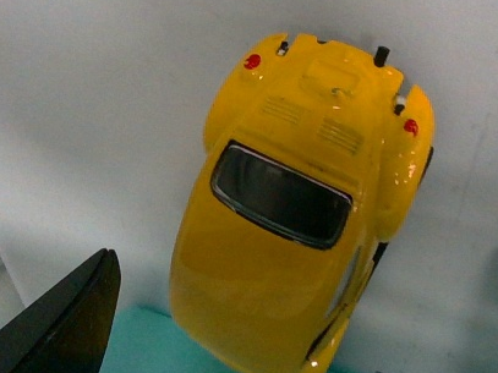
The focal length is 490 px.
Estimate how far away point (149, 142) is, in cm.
13.8
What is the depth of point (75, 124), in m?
0.147
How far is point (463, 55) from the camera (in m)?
0.092
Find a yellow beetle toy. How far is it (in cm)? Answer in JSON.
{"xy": [304, 209], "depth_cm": 8.0}
